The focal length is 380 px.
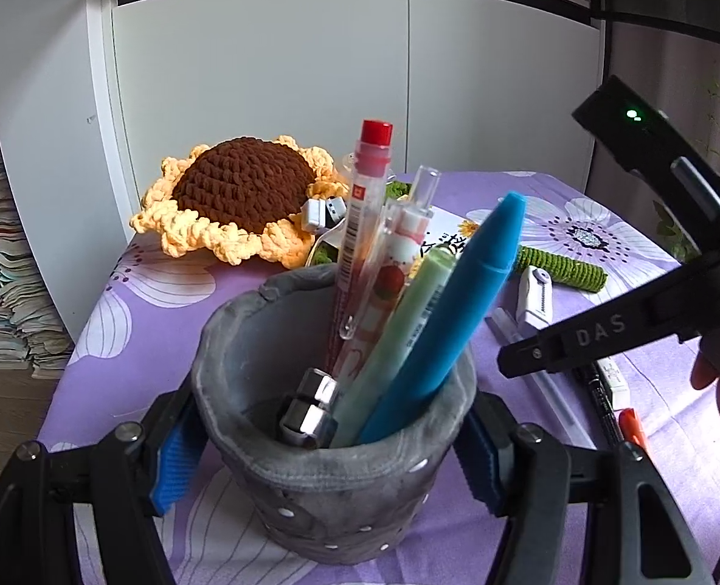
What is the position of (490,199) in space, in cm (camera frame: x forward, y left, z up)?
(41.9, -15.8, 10.9)

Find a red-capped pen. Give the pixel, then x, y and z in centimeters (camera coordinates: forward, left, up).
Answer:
[362, 206], at (9.0, -0.1, 2.1)

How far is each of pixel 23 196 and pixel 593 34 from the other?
124.7 cm

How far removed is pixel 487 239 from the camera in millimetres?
67

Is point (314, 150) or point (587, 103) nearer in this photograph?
point (587, 103)

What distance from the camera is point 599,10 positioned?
0.550 m

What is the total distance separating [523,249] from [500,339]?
0.289 feet

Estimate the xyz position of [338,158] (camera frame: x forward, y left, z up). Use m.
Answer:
(0.644, 0.037, 0.242)

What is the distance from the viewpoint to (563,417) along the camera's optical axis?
0.578 ft

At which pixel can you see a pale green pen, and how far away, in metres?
(410, 315), 0.084 metres

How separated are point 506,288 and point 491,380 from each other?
99 mm

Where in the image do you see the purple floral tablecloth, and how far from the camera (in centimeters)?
(138,291), 25.9 centimeters

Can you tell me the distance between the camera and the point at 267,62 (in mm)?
511

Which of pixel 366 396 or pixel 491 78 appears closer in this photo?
pixel 366 396

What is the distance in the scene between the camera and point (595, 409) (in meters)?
0.177

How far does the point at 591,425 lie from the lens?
0.169 m

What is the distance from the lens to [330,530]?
81 mm

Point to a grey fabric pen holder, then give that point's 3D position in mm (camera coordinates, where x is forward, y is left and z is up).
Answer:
[349,498], at (67, 1, -42)

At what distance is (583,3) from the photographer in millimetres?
551

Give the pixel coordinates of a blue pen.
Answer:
(453, 315)

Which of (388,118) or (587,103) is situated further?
(388,118)

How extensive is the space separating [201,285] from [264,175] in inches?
3.97
